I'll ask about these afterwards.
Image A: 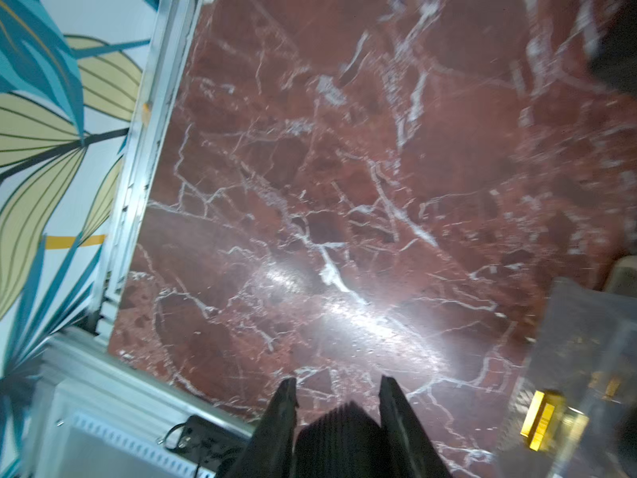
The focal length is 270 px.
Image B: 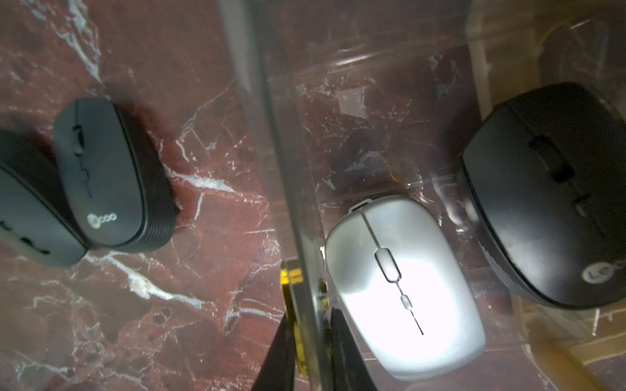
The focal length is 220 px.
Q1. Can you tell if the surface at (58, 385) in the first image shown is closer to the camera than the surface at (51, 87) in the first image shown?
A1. nope

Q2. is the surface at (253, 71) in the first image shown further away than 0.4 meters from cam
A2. nope

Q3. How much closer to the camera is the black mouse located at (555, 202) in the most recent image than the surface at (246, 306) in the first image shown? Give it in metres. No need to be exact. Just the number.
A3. 0.25

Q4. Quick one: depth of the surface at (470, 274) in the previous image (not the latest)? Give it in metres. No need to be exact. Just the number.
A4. 0.29

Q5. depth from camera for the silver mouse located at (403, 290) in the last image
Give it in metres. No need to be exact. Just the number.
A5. 0.10

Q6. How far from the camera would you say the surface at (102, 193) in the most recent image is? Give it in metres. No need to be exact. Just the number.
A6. 0.13

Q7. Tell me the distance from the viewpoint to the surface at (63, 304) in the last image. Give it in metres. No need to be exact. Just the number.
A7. 0.20

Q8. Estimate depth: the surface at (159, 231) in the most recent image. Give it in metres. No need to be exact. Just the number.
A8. 0.15

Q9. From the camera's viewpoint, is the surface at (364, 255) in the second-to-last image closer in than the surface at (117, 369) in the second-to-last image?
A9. yep

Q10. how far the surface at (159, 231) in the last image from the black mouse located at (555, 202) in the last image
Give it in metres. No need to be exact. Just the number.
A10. 0.21

